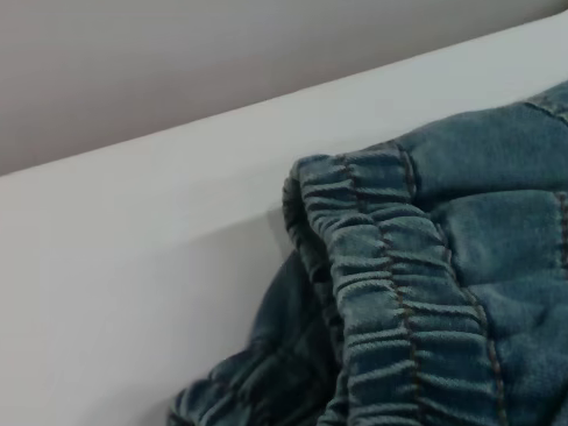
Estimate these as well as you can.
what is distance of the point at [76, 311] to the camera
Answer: The point at [76, 311] sits about 24.6 cm away.
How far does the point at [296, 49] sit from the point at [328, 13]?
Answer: They're about 2.2 cm apart.
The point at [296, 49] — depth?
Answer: Looks like 34.3 cm.
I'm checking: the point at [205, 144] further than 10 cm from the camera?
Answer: yes
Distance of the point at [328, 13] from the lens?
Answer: The camera is 33.8 cm from the point at [328, 13].
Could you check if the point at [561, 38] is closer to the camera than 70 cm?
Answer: yes
